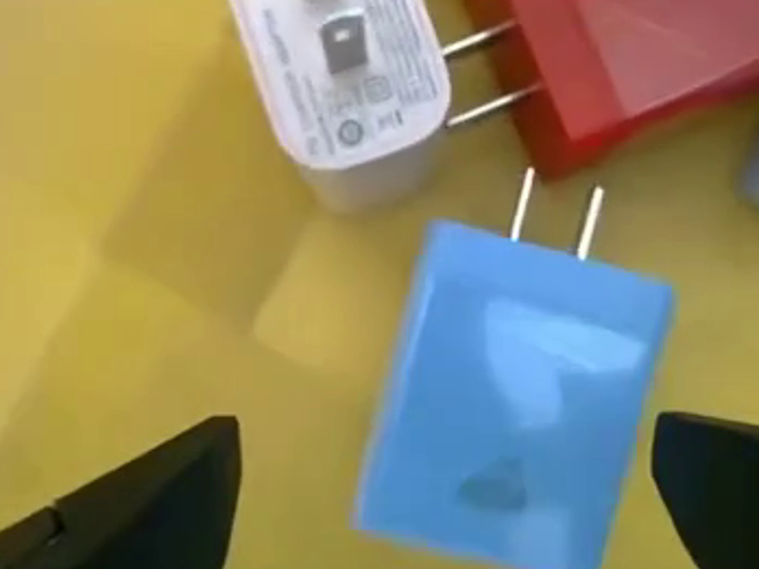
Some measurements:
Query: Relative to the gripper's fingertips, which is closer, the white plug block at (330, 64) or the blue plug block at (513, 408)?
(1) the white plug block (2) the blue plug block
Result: 2
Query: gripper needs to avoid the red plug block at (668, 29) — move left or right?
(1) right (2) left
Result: 2
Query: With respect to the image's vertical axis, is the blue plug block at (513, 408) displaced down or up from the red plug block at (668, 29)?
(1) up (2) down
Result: 2
